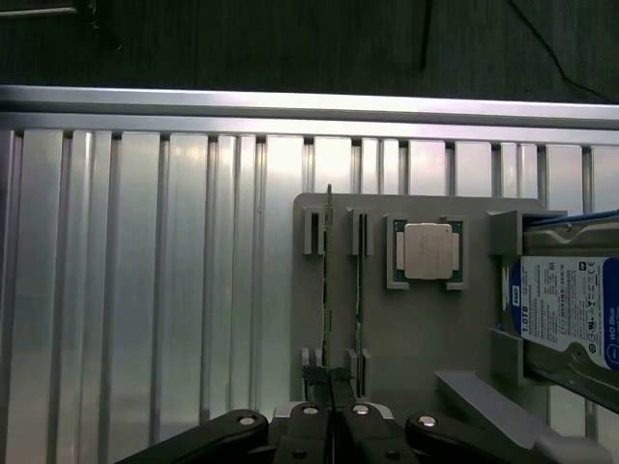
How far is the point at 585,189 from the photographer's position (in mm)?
327

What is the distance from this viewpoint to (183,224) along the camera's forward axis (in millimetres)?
310

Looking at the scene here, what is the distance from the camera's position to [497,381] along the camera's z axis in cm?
30.4

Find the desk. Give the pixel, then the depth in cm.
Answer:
[145,290], 30.6 cm

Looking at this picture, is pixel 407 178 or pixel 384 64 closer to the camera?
pixel 407 178

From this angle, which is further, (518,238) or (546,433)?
(518,238)

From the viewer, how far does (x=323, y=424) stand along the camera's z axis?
99 mm

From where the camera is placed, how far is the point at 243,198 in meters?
0.313

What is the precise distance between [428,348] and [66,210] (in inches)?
12.38

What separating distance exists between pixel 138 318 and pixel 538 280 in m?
0.299

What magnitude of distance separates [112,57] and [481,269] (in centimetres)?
125.6

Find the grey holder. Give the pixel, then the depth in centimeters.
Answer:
(416,329), 30.3 centimeters

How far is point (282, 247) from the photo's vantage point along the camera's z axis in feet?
1.016

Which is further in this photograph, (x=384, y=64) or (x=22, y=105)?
(x=384, y=64)

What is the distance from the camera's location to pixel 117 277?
1.004 feet

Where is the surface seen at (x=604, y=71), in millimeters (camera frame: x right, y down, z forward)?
(961, -539, 1226)

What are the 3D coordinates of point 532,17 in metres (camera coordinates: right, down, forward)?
(0.727, -0.711, 1.224)

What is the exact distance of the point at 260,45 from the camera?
1.171 meters

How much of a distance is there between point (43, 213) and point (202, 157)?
0.137 metres
